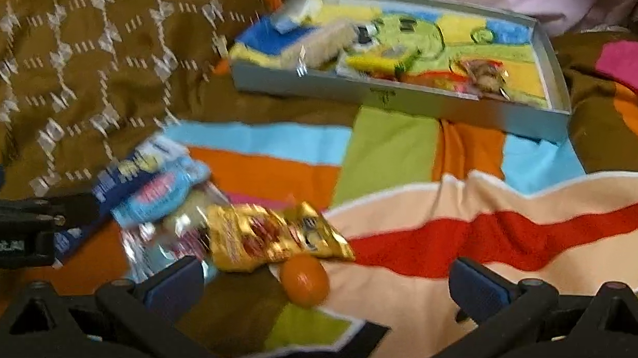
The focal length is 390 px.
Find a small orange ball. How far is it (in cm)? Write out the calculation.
Position in the image: (304, 280)
Edge pixels: (293, 256), (317, 305)
Apparent size = sqrt((317 - 293)^2 + (305 - 256)^2) = 55 px
True size ≈ 3.6 cm
Depth = focal length * true size / apparent size = 390 * 3.6 / 55 = 25.5 cm
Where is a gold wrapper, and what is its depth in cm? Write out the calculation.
Position in the image: (250, 236)
Edge pixels: (210, 239), (340, 235)
Apparent size = sqrt((340 - 210)^2 + (239 - 235)^2) = 130 px
True size ≈ 9.7 cm
Depth = focal length * true size / apparent size = 390 * 9.7 / 130 = 29.1 cm
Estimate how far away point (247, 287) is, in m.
0.25
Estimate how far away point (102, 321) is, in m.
0.07
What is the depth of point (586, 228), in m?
0.23
